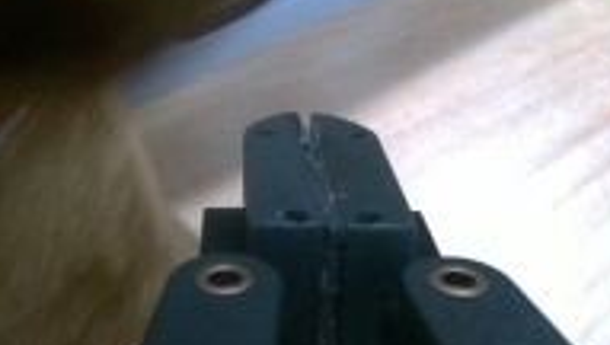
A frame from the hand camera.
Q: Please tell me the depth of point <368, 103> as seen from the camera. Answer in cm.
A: ~19.9 cm
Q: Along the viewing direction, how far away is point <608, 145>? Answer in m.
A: ~0.196 m
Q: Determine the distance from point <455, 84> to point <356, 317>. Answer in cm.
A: ~13.2 cm
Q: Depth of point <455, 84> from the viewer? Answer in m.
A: ~0.207 m
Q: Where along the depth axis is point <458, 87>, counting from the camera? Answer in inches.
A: ~8.1 in
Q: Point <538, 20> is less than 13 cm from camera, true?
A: no
